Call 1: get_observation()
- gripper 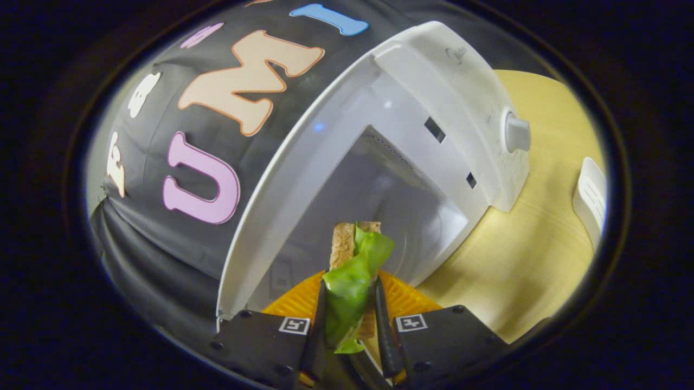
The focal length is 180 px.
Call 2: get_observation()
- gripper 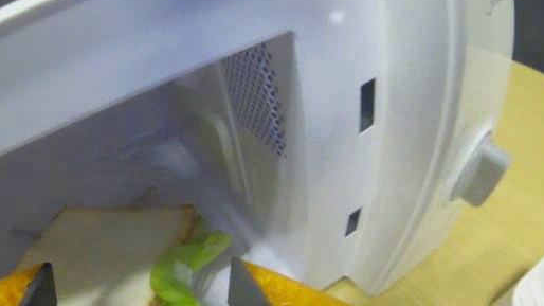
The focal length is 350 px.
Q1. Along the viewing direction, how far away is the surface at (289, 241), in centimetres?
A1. 19.9 centimetres

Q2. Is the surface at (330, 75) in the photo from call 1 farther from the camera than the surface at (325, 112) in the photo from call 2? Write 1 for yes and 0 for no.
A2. 1

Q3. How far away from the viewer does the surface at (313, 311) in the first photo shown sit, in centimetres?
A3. 7.5 centimetres

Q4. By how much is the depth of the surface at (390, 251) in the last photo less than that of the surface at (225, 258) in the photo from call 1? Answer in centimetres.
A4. 34.1 centimetres

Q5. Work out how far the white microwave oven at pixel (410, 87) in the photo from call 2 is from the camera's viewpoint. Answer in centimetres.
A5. 12.1 centimetres

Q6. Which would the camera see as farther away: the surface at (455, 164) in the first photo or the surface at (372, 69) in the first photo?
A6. the surface at (455, 164) in the first photo

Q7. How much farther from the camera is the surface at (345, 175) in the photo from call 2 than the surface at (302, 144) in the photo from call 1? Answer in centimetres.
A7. 7.2 centimetres

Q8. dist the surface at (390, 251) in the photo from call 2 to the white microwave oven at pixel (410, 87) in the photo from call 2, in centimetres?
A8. 11.5 centimetres

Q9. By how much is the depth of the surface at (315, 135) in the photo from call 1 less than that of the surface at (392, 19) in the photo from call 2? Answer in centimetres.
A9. 2.6 centimetres

